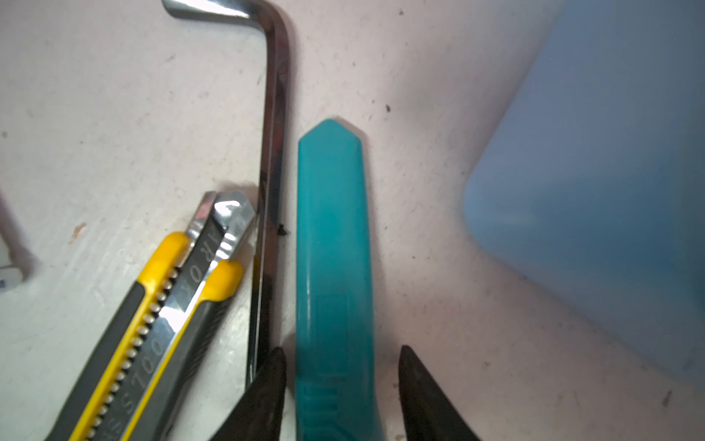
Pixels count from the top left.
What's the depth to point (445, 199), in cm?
9.7 centimetres
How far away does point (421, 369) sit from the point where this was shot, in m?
0.078 metres
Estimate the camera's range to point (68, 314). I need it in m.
0.096 metres
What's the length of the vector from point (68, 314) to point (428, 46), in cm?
17.0 centimetres
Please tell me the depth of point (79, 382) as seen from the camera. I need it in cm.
8.4 centimetres
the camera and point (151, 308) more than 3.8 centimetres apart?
yes
